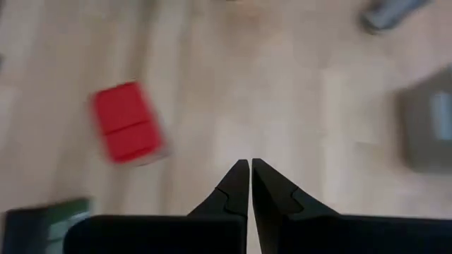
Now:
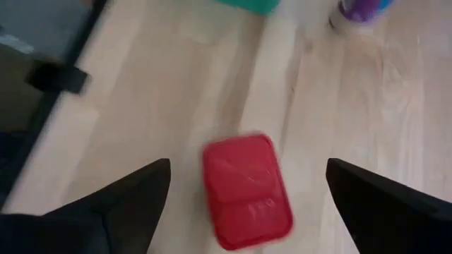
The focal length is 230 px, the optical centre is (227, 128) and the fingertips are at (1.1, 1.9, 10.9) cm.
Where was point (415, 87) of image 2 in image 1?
[285, 38]
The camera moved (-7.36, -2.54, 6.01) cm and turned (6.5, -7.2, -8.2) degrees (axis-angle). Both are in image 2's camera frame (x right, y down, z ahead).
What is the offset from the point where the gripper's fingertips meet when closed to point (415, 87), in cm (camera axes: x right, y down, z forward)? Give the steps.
Match in image 1: (285, 38)
Lens distortion: small
Corrected for the turn = (285, 38) rotated by (-6.5, 7.2, 8.2) degrees = (325, 75)
Shift in x = 325 - 415 = -90 px
Pixels from centre = 325 - 227 = 98 px
Depth = (focal length × move right - pixels from centre × move ahead) / shift = (230 × (-7.36) - 98 × 6.01) / (-90) = (-1692.8 - 588.98) / (-90) = -2281.78 / (-90) = 25.4 cm
Right of the camera ≈ 21.1 cm
Down from the camera ≈ -4.5 cm
Offset = (right, down, depth) - fingertips = (21.1, -4.5, 25.4) - (1.1, 1.9, 10.9) = (20.0, -6.4, 14.5) cm
If I closed now, would that point be between the fingertips? no
